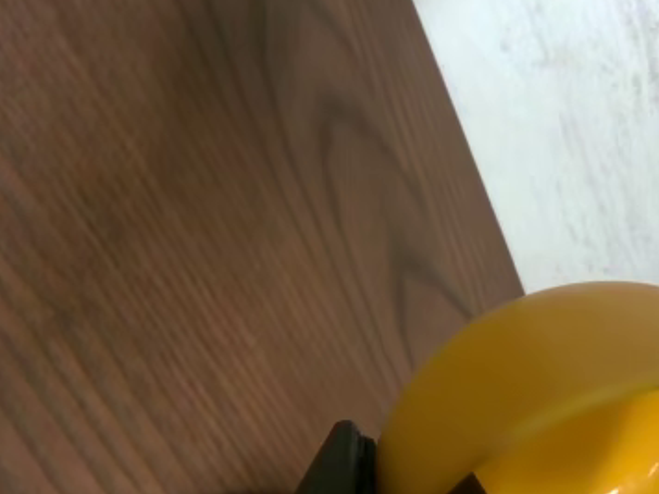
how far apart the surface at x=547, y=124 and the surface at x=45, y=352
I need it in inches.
12.2
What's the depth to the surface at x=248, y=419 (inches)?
12.9
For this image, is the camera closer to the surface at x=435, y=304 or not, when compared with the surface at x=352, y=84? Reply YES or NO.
NO
